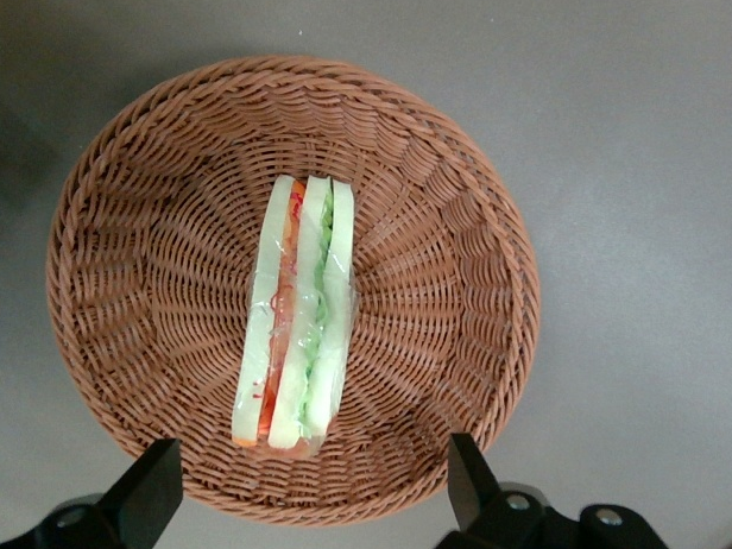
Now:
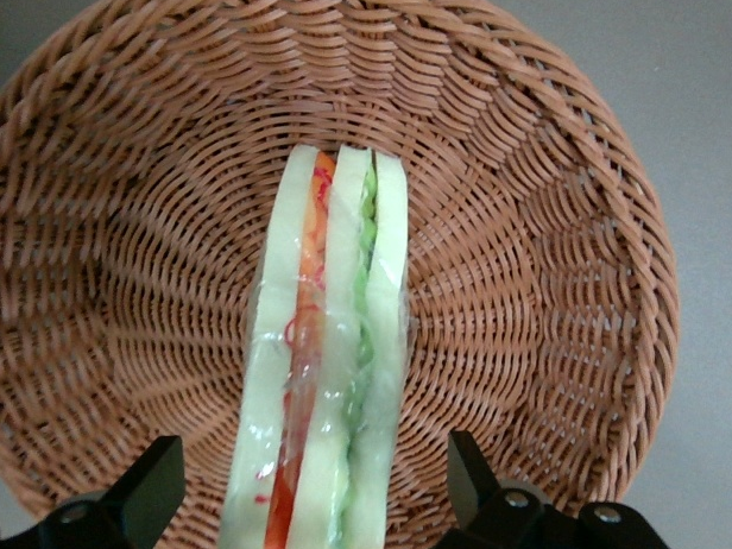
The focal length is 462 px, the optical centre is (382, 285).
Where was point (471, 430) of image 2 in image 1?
[415, 374]
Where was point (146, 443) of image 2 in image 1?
[181, 388]
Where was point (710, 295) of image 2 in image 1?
[589, 274]
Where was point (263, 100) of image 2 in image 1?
[256, 142]
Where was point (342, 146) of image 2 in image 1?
[310, 176]
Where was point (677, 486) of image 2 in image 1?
[575, 417]
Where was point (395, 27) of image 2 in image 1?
[340, 100]
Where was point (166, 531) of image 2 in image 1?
[198, 448]
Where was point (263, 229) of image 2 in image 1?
[258, 233]
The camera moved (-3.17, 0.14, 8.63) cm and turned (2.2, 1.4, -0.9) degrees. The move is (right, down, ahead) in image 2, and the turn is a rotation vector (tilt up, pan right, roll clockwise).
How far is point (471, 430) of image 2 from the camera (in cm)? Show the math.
In image 1: (415, 374)
Lens distortion: small
With the camera's turn undone = (415, 374) rotated by (-2.2, -1.4, 0.9) degrees = (402, 393)
Disparity in x = 402 − 471 = -69 px
Pixels from centre = 402 − 382 = 20 px
Depth = (focal length × move right − pixels from centre × move ahead) ÷ disparity = (462 × (-3.17) − 20 × 8.63) ÷ (-69) = (-1464.54 − 172.6) ÷ (-69) = -1637.14 ÷ (-69) = 23.7 cm
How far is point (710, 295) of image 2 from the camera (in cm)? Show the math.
In image 1: (589, 274)
Lens distortion: small
With the camera's turn undone = (589, 274) rotated by (-2.2, -1.4, 0.9) degrees = (576, 295)
Disparity in x = 576 − 710 = -134 px
Pixels from centre = 576 − 382 = 194 px
Depth = (focal length × move right − pixels from centre × move ahead) ÷ disparity = (462 × (-3.17) − 194 × 8.63) ÷ (-134) = (-1464.54 − 1674.22) ÷ (-134) = -3138.76 ÷ (-134) = 23.4 cm
